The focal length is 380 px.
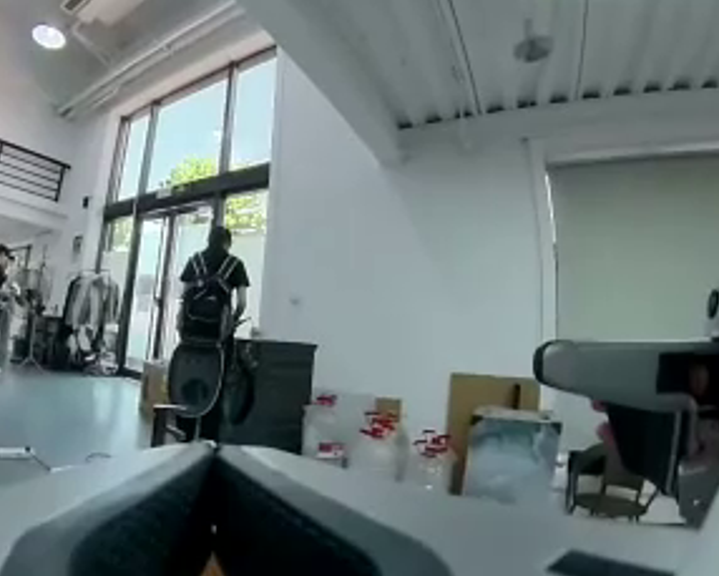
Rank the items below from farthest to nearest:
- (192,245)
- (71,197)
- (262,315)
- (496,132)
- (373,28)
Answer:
(71,197)
(192,245)
(262,315)
(496,132)
(373,28)

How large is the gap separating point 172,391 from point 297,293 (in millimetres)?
1637

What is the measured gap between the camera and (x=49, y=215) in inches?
184.10

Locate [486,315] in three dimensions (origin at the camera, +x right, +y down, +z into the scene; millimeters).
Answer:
(900, 195, 2837)

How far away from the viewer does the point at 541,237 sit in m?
2.801

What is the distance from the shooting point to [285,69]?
12.389ft

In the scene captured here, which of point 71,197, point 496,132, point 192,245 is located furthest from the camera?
point 71,197

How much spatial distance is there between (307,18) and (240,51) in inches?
134.27

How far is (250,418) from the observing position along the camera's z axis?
2.291 meters

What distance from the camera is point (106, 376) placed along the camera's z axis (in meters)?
4.232

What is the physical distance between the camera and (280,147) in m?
3.650

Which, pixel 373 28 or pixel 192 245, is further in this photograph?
pixel 192 245

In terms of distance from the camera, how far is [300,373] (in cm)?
257.7

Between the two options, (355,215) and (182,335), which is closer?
(182,335)

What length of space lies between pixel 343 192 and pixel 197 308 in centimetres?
179.2

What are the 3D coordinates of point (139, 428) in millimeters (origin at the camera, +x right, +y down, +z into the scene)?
(-1612, 1143, 2502)

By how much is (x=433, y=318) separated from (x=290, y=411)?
1.240 meters

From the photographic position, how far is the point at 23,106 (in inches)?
162.71

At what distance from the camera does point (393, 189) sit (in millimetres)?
3189

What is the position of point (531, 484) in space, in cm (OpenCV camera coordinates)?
(99.9, 105.1, 207.8)

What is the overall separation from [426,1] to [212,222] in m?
3.328

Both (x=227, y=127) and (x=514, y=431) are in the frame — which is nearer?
(x=514, y=431)

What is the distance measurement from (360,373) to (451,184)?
161.3cm
